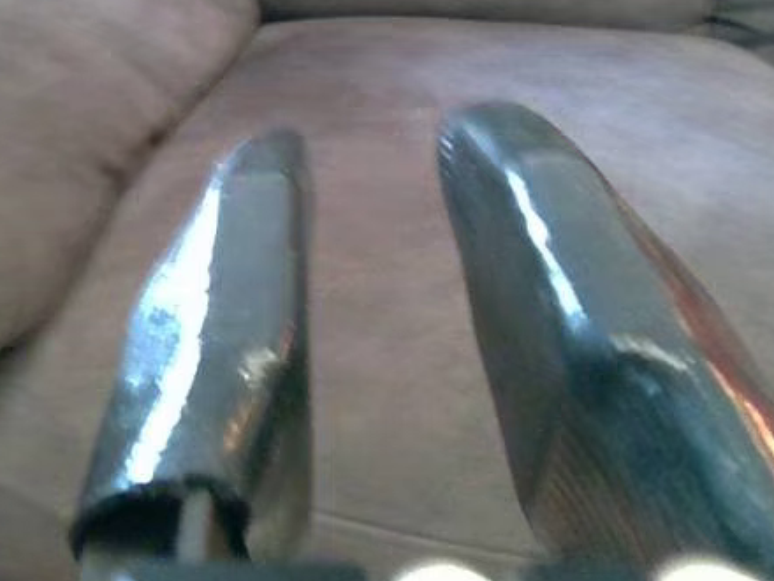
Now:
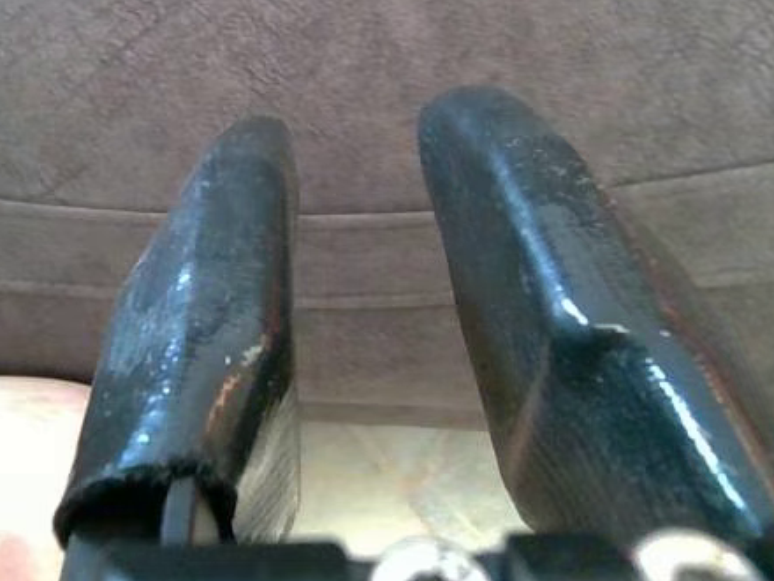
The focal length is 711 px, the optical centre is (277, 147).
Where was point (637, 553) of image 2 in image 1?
on the gripper
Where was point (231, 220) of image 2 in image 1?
on the gripper
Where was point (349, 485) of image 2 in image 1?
out of view
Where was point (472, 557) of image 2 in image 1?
on the gripper
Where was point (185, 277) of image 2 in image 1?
on the gripper
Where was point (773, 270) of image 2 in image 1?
out of view
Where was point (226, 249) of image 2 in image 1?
on the gripper
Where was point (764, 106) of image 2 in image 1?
out of view
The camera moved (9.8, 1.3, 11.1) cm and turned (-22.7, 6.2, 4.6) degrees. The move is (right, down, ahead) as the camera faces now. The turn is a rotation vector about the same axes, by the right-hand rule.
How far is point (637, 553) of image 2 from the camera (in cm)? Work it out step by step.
In image 1: it moves with the camera, so can't triangulate
Depth by eye ~ 5.5 cm
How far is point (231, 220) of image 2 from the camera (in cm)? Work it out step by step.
In image 1: it moves with the camera, so can't triangulate
Depth by eye ~ 6.5 cm
